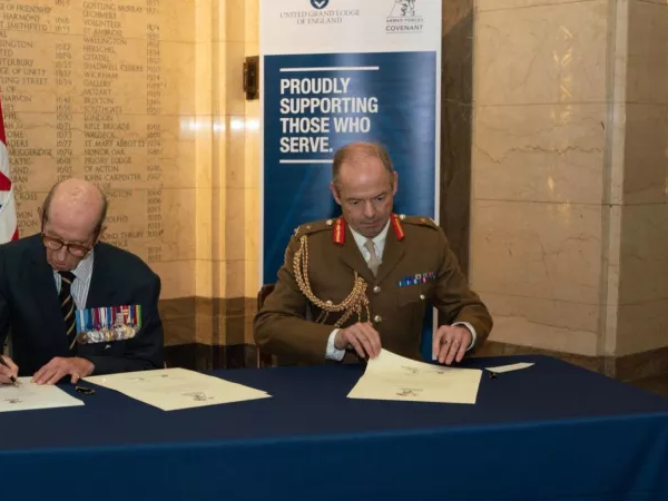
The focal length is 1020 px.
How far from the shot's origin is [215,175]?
6151 mm

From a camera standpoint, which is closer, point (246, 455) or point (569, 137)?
point (246, 455)

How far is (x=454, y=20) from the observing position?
4.94 m

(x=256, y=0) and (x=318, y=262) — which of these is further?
(x=256, y=0)

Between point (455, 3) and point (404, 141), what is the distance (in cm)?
82

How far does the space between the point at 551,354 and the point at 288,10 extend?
6.59ft

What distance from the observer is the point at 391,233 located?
3.32 meters

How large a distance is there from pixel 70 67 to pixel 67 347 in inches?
118

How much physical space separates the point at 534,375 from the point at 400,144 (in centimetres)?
193

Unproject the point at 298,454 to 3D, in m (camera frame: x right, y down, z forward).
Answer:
(-0.08, 0.44, 2.20)

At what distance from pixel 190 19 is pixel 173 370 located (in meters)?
3.68

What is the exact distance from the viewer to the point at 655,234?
484 centimetres

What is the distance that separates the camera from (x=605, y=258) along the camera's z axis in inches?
184

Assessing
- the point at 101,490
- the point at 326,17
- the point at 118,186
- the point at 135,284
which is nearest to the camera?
the point at 101,490

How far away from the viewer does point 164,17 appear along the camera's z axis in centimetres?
598

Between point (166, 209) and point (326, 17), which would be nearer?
point (326, 17)

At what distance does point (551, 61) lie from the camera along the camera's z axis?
4.71 metres

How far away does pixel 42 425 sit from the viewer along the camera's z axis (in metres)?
2.21

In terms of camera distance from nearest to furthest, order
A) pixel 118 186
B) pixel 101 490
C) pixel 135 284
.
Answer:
pixel 101 490 < pixel 135 284 < pixel 118 186

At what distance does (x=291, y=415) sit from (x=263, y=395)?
208mm

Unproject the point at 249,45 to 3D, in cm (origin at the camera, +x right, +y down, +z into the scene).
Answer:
(-50, -123, 607)

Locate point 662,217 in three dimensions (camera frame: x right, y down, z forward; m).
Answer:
(1.56, -0.16, 4.87)

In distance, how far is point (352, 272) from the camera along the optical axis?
10.7 ft
